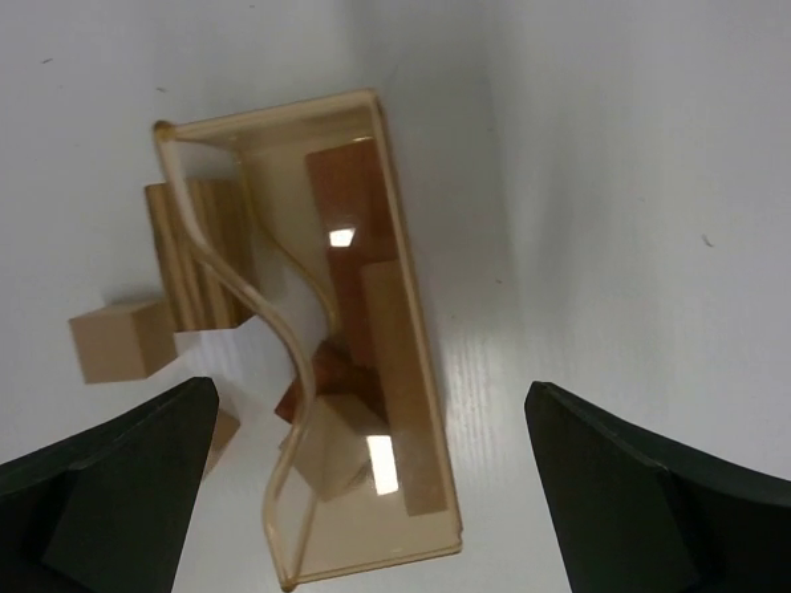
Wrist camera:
Which of the image's two halves, left or right, should you print if you want the tan cube at (x=122, y=338) in the print?
[A] right
[B] left
B
If the image centre were the origin and the x-axis pointed right, would the tan cube at (x=122, y=338)'s x value be negative or positive?
[A] negative
[B] positive
A
